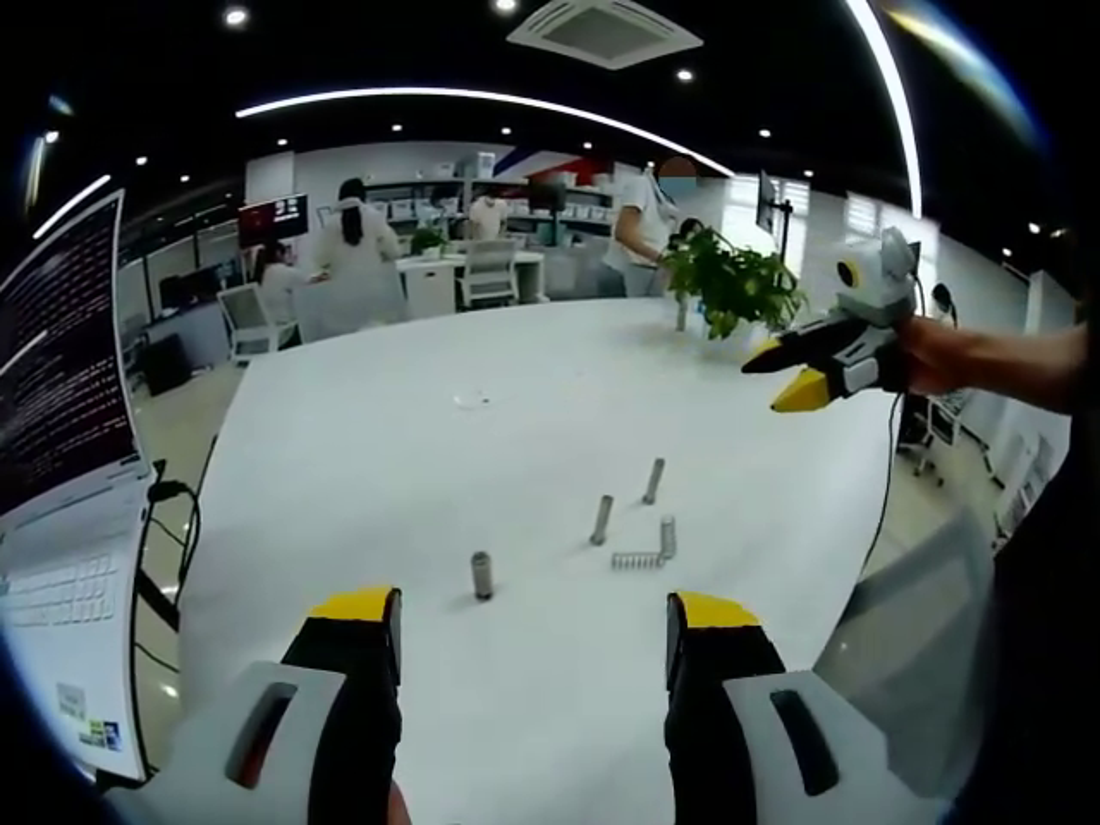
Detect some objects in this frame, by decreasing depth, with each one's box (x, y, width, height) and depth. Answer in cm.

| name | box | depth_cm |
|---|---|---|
| computer monitor | [528, 182, 39, 31] | 363.0 |
| green potted plant | [411, 227, 36, 29] | 316.5 |
| white desk | [397, 251, 151, 53] | 307.3 |
| white office chair | [462, 241, 57, 67] | 293.0 |
| computer monitor | [237, 194, 72, 55] | 199.8 |
| white office chair | [218, 284, 76, 80] | 182.6 |
| computer monitor | [756, 172, 23, 62] | 148.0 |
| green potted plant | [663, 227, 141, 113] | 72.1 |
| white desk | [180, 299, 712, 526] | 43.1 |
| metal cylinder | [660, 516, 17, 44] | 36.2 |
| metal spring | [610, 552, 55, 19] | 33.0 |
| metal cylinder | [471, 552, 22, 50] | 26.7 |

